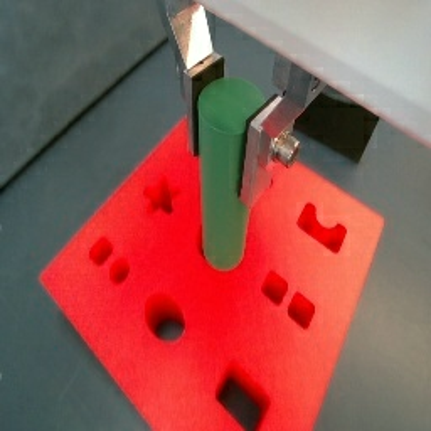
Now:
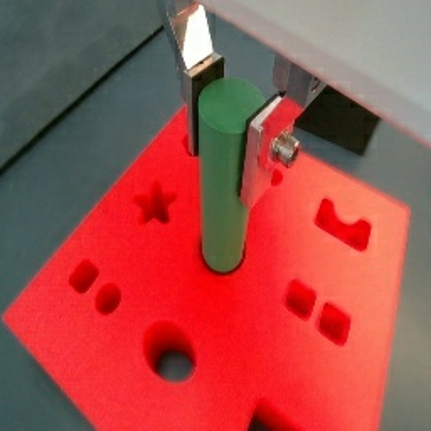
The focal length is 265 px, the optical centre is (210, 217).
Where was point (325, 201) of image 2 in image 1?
[310, 205]
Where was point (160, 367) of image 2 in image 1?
[159, 331]
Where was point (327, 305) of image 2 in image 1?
[297, 295]
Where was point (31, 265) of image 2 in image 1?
[59, 238]
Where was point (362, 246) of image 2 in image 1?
[336, 248]
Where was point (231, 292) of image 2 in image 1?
[218, 276]
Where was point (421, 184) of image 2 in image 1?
[411, 195]
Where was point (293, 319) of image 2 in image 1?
[268, 303]
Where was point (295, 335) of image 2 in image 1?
[267, 316]
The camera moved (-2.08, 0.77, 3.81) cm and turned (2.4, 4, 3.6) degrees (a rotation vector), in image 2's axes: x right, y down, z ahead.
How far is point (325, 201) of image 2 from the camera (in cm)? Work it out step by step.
Match in image 1: (310, 205)
Lens distortion: small
Corrected for the turn = (310, 205) rotated by (-2.4, -4, -3.6) degrees = (289, 211)
Disparity in x = 289 − 325 = -36 px
Pixels from centre = 289 − 210 = 79 px
Depth = (focal length × move right − pixels from centre × move ahead) / disparity = (265 × (-2.08) − 79 × 3.81) / (-36) = (-551.2 − 300.99) / (-36) = -852.19 / (-36) = 23.7 cm
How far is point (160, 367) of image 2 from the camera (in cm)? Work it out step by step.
Match in image 1: (159, 331)
Lens distortion: small, but non-square pixels can throw off triangulation
Depth by eye ≈ 20.9 cm
